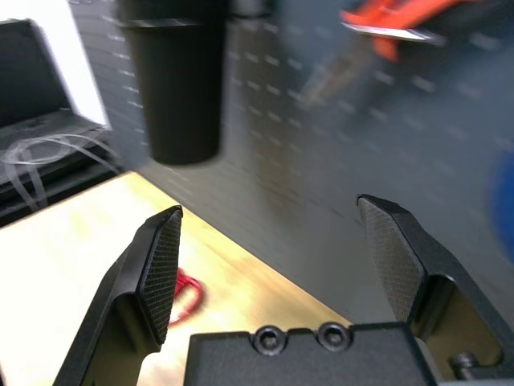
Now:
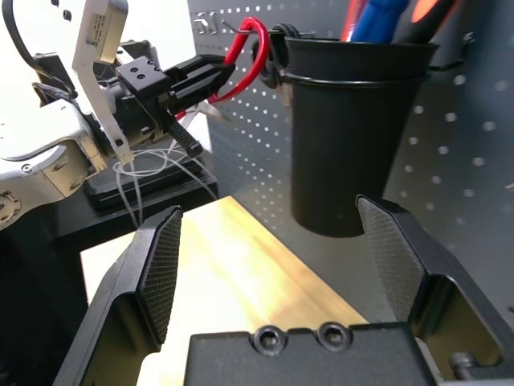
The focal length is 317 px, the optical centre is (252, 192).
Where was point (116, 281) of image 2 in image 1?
on the gripper
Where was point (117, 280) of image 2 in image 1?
on the gripper
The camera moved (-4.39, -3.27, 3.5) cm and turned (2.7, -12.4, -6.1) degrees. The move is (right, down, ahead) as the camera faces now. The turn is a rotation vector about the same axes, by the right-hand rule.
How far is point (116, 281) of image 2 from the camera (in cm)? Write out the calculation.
Match in image 1: it moves with the camera, so can't triangulate
Depth by eye ≈ 8.3 cm
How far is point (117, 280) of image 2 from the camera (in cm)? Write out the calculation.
Match in image 1: it moves with the camera, so can't triangulate
Depth by eye ≈ 8.4 cm
